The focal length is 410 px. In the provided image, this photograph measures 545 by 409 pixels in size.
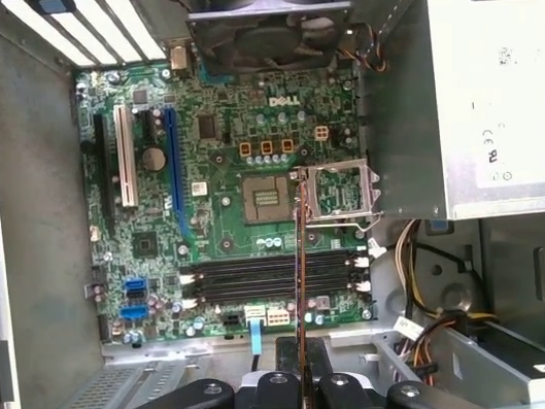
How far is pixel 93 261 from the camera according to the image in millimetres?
355

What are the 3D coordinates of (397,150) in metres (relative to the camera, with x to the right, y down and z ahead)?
(0.089, -0.038, 0.292)

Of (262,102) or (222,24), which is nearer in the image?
(222,24)

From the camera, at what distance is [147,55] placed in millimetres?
347

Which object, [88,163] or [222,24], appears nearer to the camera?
[222,24]

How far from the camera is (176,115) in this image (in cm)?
36.0

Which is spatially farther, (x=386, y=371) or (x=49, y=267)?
(x=386, y=371)

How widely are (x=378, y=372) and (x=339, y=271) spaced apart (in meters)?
0.10

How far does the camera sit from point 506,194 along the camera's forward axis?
0.22 metres

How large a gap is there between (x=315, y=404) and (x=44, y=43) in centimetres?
32.1

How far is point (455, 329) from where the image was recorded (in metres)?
0.32

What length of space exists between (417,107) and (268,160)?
14.0 centimetres

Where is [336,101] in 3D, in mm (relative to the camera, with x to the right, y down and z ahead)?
(56, -90, 360)

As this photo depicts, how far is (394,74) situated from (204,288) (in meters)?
0.23

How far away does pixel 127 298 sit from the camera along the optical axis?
0.35 m

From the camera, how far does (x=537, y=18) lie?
223mm

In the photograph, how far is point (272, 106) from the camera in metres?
0.36
